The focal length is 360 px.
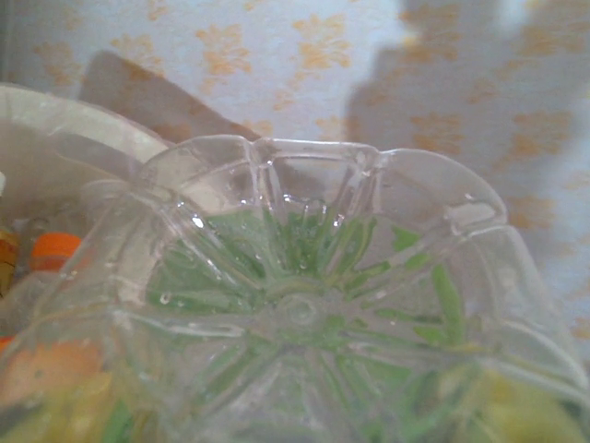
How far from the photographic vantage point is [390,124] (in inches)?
14.27

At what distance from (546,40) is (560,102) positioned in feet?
0.195

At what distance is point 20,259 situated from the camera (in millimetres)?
226

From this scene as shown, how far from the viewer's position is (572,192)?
0.368m

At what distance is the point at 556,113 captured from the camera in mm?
327

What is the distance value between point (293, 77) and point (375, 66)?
78 millimetres

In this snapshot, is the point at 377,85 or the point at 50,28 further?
the point at 50,28

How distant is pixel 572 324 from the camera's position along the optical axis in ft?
1.565

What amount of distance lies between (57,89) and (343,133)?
1.071ft

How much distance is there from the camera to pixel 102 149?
0.293m

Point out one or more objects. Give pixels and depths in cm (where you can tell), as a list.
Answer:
- wall [277, 55]: 34.4 cm
- clear bottle [295, 305]

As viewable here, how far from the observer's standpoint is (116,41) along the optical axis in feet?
1.190

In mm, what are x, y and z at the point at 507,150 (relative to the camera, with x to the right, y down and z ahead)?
(215, -71, 356)

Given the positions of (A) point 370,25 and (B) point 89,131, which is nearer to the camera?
(B) point 89,131

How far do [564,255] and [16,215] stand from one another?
0.560 metres

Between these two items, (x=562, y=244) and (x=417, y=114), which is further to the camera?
(x=562, y=244)

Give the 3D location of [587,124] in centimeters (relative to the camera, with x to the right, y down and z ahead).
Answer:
(27.1, -9.0, 32.8)

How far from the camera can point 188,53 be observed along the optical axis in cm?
35.7
